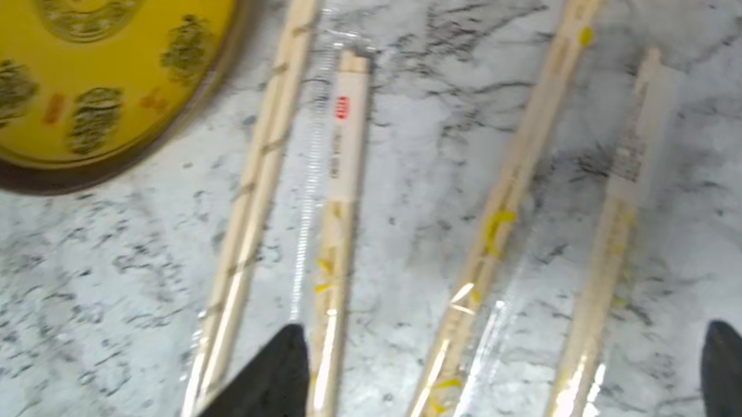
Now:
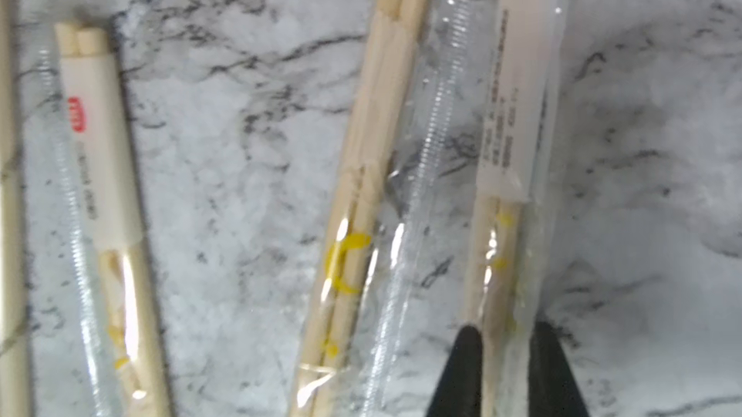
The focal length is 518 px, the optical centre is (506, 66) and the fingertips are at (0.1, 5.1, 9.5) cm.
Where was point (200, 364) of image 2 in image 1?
[371, 303]
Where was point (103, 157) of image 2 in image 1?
[351, 138]
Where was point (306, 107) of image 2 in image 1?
[484, 124]
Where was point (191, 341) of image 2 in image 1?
[369, 284]
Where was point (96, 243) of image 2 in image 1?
[327, 197]
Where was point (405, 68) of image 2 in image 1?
[557, 107]
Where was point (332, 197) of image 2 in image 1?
[491, 188]
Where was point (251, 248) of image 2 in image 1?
[427, 218]
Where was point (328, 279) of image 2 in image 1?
[481, 243]
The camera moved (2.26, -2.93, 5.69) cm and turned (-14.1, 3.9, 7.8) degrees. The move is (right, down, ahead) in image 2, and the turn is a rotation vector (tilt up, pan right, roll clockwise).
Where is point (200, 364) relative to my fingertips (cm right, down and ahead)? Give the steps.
Same point in image 1: (371, 303)
Lens distortion: small
Without the rotation = (371, 303) rotated by (14.1, -3.9, -7.8) degrees = (368, 182)
Disparity in y = 182 - 364 = -182 px
Pixels from centre = 182 - 66 = 116 px
Depth = (focal length * move down - pixels from centre * move ahead) / disparity = (518 * (-2.93) - 116 * 5.69) / (-182) = (-1517.74 - 660.04) / (-182) = -2177.78 / (-182) = 12.0 cm
Right of the camera ≈ -7.1 cm
Down from the camera ≈ 6.5 cm
Offset = (right, down, depth) - fingertips = (-7.1, 6.5, 12.0) - (0.1, 5.1, 9.5) = (-7.2, 1.4, 2.5) cm
Between the fingers? no
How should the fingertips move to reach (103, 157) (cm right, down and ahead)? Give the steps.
Same point in image 1: (351, 138)
Lens distortion: small
Without the rotation = (351, 138) rotated by (14.1, -3.9, -7.8) degrees = (316, 34)
Disparity in x = 316 - 103 = 213 px
Pixels from centre = 316 - 506 = -190 px
Depth = (focal length * move right - pixels from centre * move ahead) / disparity = (518 * 2.26 - (-190) * 5.69) / 213 = (1170.68 - (-1081.1)) / 213 = 2251.78 / 213 = 10.6 cm
Right of the camera = (x - centre x) * depth / focal length = (103 - 506) * 10.6 / 518 = -8.2 cm
Down from the camera = (y - centre y) * depth / focal length = (157 - 66) * 10.6 / 518 = 1.9 cm
Offset = (right, down, depth) - fingertips = (-8.2, 1.9, 10.6) - (0.1, 5.1, 9.5) = (-8.3, -3.2, 1.1) cm
Between the fingers? no
